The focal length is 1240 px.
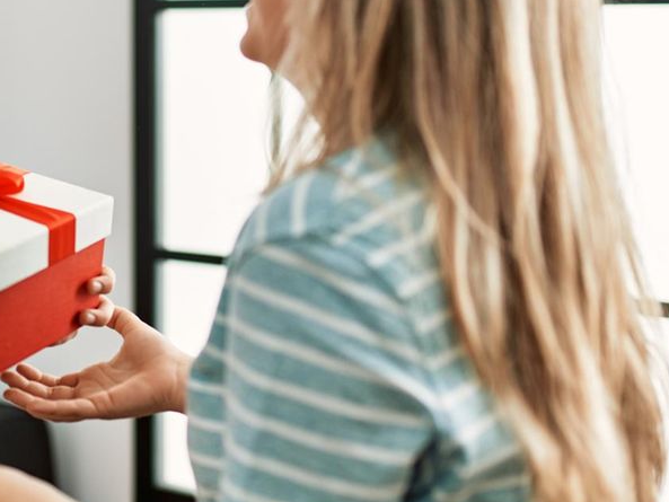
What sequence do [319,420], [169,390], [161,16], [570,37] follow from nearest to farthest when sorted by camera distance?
[319,420] < [570,37] < [169,390] < [161,16]

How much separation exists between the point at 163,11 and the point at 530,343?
170cm

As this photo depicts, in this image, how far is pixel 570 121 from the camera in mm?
748

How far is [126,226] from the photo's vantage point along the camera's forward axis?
2355 millimetres

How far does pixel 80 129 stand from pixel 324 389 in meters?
1.81

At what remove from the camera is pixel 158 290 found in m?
2.38

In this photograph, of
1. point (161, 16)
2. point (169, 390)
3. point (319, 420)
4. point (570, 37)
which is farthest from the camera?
point (161, 16)

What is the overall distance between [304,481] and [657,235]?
1.41 m

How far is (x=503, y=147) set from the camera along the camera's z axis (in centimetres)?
70

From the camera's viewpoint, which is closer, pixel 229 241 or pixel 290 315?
pixel 290 315

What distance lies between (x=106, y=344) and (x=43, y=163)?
38 cm

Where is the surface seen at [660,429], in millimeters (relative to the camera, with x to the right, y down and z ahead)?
(212, 117, 841)

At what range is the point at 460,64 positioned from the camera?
0.69 metres

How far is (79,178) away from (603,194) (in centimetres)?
174

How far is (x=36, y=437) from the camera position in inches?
94.6

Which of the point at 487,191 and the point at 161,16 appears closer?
the point at 487,191

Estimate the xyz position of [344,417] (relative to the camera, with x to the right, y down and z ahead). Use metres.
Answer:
(0.00, 0.08, 0.63)

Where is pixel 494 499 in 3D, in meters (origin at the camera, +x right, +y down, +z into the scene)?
(0.09, 0.13, 0.69)

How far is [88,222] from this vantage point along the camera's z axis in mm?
1134

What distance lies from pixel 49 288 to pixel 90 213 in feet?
0.28

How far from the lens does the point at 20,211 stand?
1.07 metres

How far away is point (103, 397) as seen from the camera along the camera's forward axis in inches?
43.6

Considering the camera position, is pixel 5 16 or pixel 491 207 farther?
pixel 5 16
